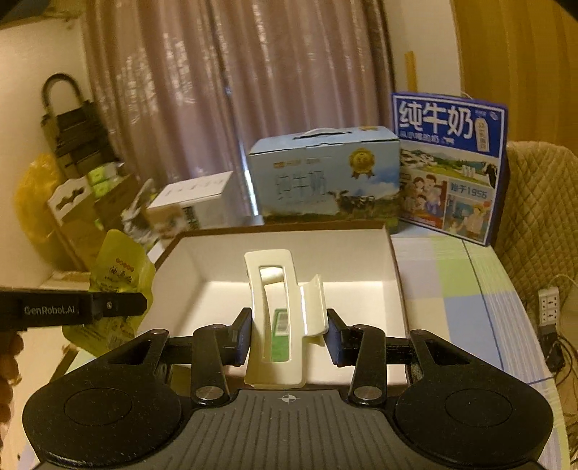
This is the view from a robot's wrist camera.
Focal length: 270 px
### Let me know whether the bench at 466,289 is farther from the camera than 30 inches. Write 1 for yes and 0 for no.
0

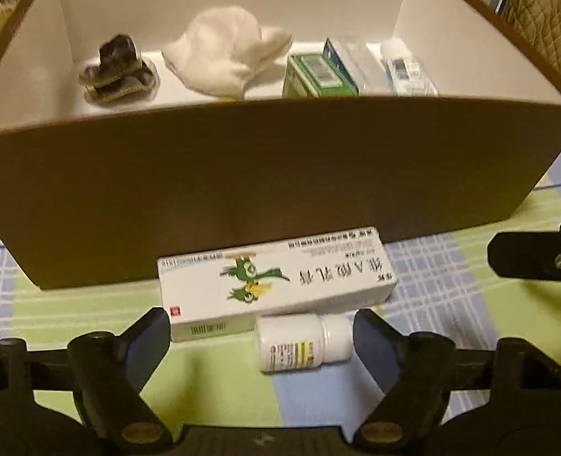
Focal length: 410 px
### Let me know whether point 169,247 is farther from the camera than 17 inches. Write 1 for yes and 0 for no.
0

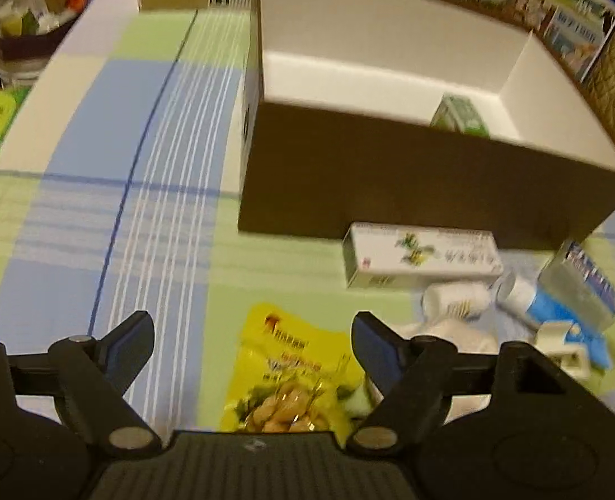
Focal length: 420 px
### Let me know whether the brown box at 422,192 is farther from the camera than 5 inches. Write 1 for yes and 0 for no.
1

